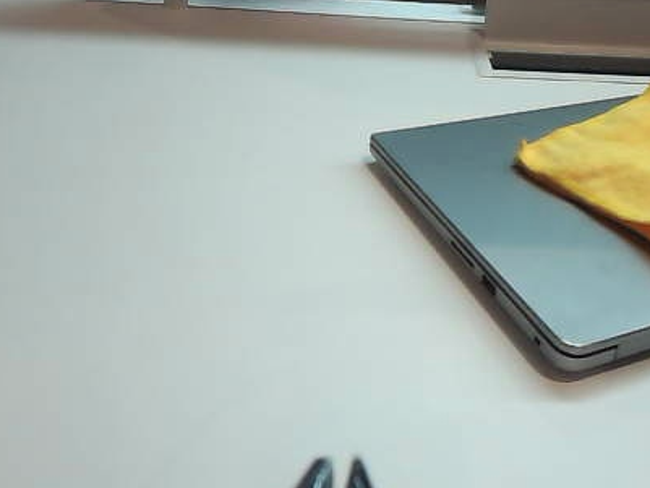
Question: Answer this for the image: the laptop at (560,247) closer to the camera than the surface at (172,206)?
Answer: Yes

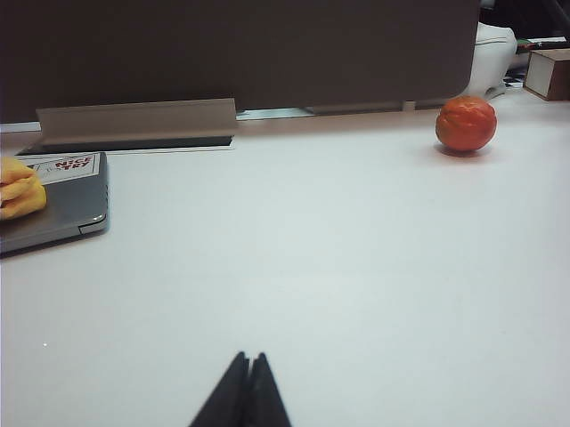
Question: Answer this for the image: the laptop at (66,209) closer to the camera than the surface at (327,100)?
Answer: Yes

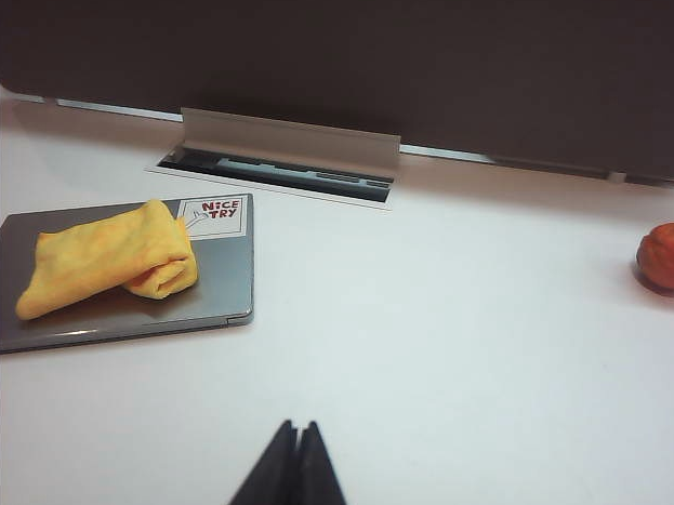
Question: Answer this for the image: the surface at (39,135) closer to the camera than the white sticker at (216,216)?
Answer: No

